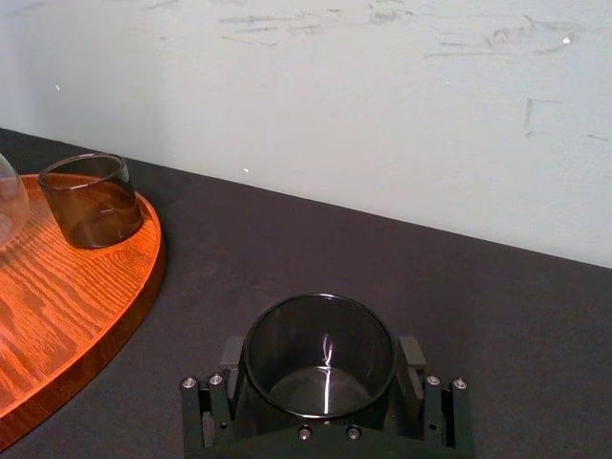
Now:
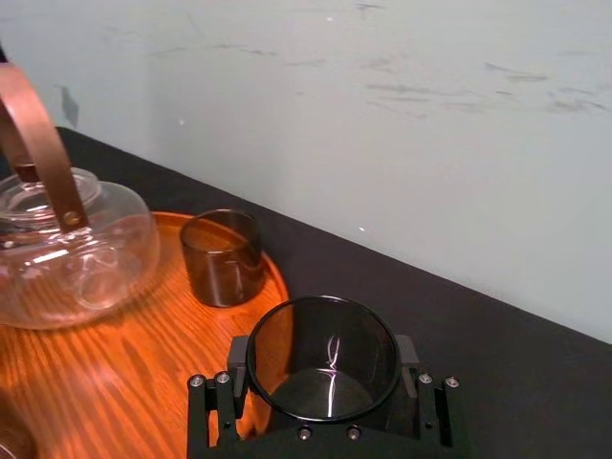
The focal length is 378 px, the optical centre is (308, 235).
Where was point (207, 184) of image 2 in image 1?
[96, 151]
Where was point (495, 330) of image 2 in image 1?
[360, 236]
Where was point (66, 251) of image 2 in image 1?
out of view
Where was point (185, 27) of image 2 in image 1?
out of view
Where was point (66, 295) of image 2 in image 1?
out of view
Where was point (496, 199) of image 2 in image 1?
[349, 116]
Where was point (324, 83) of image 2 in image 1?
[183, 24]
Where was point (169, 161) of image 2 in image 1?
[54, 132]
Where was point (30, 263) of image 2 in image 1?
out of view
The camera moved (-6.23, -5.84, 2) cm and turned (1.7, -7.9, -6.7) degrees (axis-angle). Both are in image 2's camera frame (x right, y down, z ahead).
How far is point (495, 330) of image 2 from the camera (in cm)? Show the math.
In image 1: (360, 236)
Lens distortion: small
Corrected for the turn = (360, 236) rotated by (-1.7, 7.9, 6.7) degrees = (413, 257)
Shift in x = 413 - 495 = -82 px
Pixels from centre = 413 - 308 = 105 px
Depth = (focal length * move right - pixels from centre * move ahead) / shift = (378 * (-6.23) - 105 * 2) / (-82) = (-2354.94 - 210) / (-82) = -2564.94 / (-82) = 31.3 cm
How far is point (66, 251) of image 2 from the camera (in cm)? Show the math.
In image 1: out of view, so can't triangulate
Depth: about 26.7 cm
